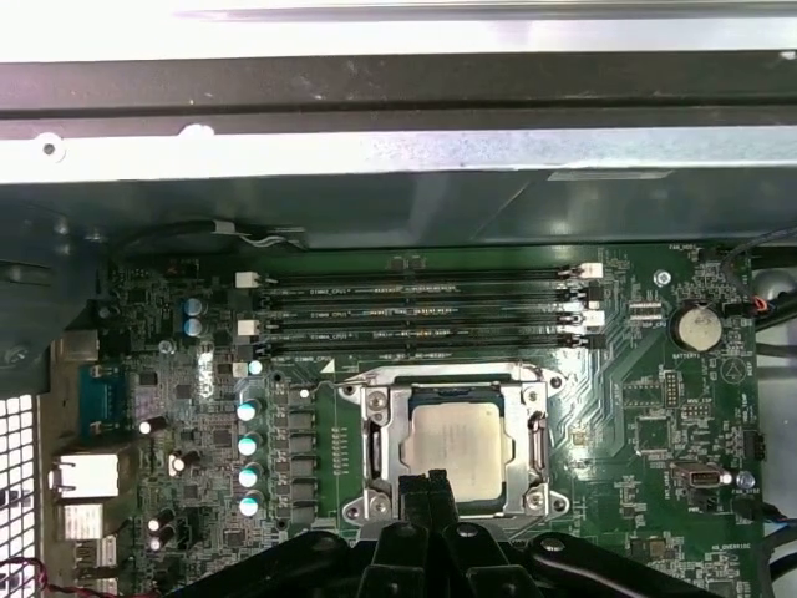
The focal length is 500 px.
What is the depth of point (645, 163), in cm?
7.8
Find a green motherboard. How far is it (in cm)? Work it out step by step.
Position in the image: (631, 336)
Edge pixels: (125, 421), (756, 421)
Apparent size = 756 - 125 = 631 px
True size ≈ 29.0 cm
Distance = focal length * true size / apparent size = 500 * 29.0 / 631 = 23.0 cm
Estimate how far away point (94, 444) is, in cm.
20.3
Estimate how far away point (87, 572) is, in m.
0.20
